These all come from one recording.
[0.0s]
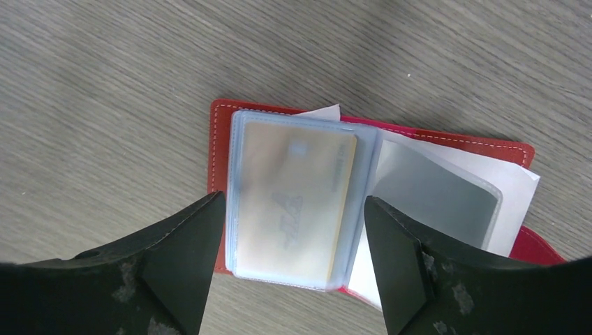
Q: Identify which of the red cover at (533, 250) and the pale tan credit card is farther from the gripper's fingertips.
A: red cover
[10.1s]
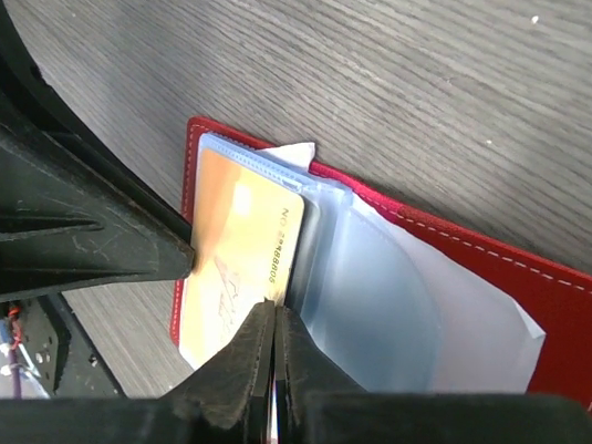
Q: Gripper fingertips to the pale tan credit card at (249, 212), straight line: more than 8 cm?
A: no
